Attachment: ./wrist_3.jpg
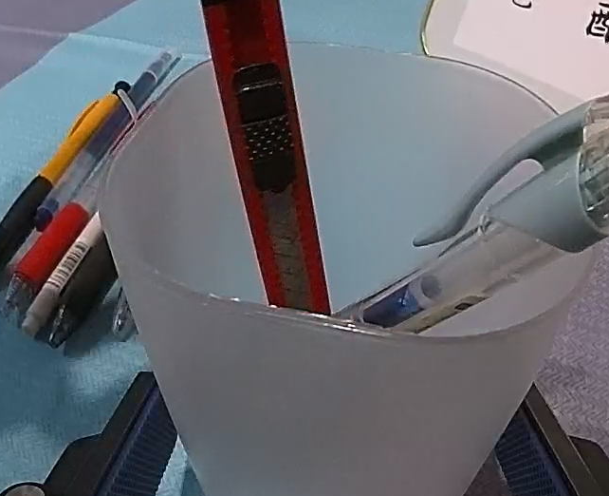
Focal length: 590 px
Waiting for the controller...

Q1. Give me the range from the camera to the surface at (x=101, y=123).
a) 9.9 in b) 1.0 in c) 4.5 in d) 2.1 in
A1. a

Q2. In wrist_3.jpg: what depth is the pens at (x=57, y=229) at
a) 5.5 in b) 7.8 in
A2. b

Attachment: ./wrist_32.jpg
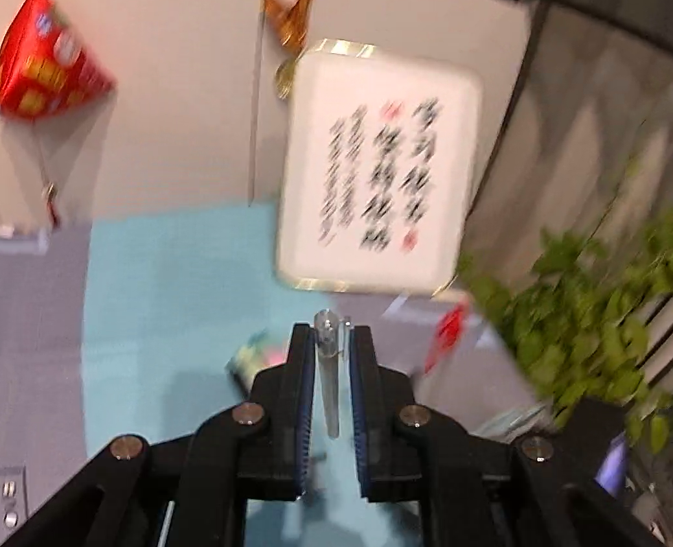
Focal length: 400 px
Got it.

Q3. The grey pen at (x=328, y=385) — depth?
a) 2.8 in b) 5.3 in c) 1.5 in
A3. b

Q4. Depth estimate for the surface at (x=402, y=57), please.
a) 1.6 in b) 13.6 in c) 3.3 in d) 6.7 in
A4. b

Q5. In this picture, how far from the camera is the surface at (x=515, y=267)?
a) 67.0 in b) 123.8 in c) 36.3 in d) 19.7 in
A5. c

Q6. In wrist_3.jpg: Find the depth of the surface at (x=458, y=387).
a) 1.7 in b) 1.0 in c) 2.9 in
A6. c

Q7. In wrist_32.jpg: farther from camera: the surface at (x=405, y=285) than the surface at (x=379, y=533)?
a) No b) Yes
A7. b

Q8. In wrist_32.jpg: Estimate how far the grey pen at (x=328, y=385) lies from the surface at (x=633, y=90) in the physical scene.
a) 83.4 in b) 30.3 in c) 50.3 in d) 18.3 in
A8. b

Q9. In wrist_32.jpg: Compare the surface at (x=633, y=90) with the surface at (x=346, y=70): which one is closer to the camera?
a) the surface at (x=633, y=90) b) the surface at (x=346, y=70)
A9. b

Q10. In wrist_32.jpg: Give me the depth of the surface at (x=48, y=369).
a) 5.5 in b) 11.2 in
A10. b

